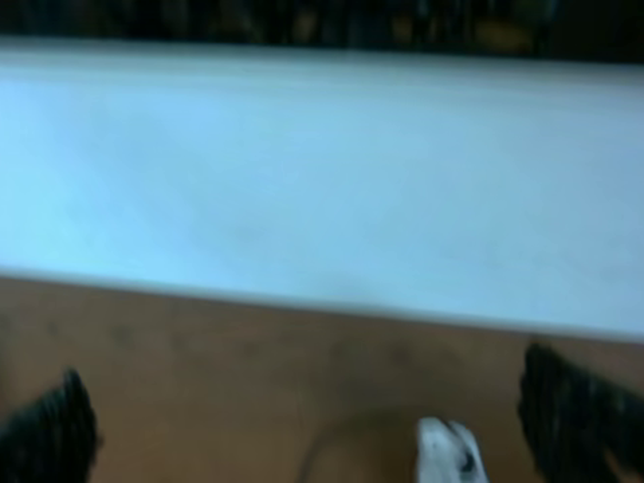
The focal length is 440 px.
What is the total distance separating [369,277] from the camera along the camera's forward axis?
0.684 metres

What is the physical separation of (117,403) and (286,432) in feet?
0.728

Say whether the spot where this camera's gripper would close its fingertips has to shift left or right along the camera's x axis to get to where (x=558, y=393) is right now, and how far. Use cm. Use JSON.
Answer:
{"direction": "right", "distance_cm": 5.2}

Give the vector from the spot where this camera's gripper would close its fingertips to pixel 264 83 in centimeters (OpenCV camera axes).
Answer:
(-6.3, -22.7, 43.2)

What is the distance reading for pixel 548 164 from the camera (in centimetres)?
56.3

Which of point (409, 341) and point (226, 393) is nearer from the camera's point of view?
point (226, 393)

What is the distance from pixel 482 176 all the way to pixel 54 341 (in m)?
0.645

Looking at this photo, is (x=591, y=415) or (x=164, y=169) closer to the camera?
(x=591, y=415)

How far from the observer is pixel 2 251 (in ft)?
2.312

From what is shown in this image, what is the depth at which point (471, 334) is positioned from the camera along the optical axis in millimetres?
690

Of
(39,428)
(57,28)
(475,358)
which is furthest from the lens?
(475,358)

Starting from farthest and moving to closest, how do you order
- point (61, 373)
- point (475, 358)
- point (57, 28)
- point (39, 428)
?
point (475, 358)
point (61, 373)
point (57, 28)
point (39, 428)

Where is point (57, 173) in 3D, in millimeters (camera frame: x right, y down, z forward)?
(-391, -100, 611)

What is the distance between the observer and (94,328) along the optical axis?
0.637m

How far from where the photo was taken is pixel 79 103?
549 millimetres

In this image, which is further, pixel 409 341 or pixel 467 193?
pixel 409 341

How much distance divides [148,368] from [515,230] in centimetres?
54.4

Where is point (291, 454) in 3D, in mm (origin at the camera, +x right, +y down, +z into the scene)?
(-36, 251, 512)

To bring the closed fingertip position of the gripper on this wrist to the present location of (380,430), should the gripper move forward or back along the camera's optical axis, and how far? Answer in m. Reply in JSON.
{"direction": "forward", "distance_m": 0.454}

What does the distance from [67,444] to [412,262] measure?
609mm

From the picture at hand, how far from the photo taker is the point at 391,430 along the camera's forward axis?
55.0 centimetres

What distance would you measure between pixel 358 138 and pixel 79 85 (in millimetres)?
366

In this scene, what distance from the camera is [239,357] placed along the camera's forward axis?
61.9cm

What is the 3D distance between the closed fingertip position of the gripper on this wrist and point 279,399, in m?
0.508

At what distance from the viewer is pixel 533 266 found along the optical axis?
25.70 inches

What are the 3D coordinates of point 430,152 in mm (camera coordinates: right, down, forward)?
(136, -113, 563)

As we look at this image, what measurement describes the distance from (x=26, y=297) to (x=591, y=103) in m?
0.846
